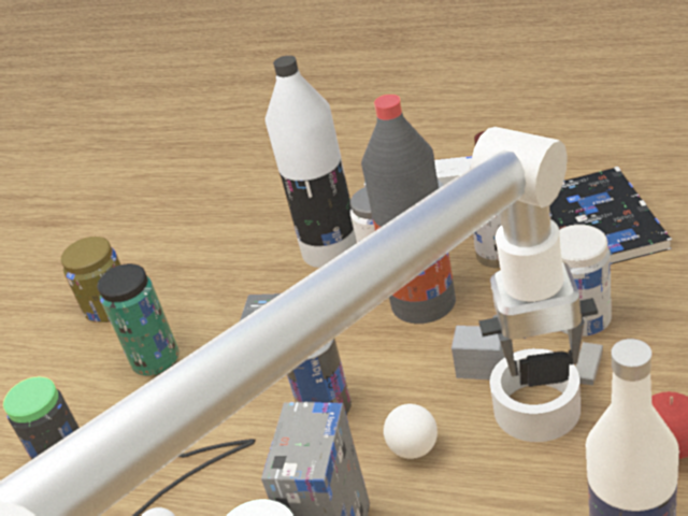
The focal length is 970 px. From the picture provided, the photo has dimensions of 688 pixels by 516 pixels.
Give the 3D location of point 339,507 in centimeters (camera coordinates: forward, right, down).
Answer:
(94.1, -0.5, 24.2)

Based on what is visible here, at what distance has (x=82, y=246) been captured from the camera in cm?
136.9

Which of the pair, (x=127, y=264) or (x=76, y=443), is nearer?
(x=76, y=443)

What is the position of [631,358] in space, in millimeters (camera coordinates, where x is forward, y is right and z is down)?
(756, 224, 78)

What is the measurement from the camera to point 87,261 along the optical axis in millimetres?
1338

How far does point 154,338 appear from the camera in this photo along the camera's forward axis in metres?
1.253

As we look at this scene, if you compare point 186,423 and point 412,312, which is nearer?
point 186,423

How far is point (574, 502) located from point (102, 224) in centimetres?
92.1

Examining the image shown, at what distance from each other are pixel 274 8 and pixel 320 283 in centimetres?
165.9

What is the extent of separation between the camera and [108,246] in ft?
4.453

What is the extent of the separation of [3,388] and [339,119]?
0.738 meters

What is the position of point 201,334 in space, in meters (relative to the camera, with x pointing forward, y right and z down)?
(1.339, -0.196, 0.106)

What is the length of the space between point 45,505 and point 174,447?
0.077m

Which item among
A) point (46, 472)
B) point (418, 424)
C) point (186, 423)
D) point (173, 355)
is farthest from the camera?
point (173, 355)

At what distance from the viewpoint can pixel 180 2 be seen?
2.283m

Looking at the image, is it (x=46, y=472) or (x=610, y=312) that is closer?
(x=46, y=472)

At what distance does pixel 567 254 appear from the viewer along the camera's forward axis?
113.3 centimetres

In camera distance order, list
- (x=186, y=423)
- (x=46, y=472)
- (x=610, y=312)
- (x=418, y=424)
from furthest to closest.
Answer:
(x=610, y=312) → (x=418, y=424) → (x=186, y=423) → (x=46, y=472)

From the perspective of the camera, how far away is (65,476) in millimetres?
464

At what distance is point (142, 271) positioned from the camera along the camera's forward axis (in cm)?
122.8

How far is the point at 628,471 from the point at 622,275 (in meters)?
0.514

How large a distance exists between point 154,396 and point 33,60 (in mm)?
1842

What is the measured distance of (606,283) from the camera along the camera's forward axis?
45.60 inches
